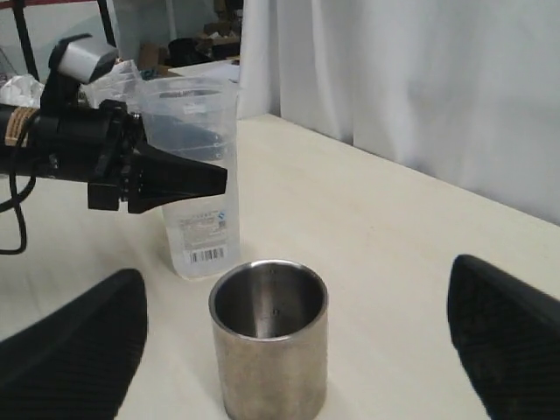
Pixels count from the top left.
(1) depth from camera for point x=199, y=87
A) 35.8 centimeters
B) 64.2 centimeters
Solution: A) 35.8 centimeters
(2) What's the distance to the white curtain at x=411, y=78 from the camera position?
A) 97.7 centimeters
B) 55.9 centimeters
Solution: B) 55.9 centimeters
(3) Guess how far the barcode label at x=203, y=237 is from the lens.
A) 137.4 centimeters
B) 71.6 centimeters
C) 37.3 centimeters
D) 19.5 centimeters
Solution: C) 37.3 centimeters
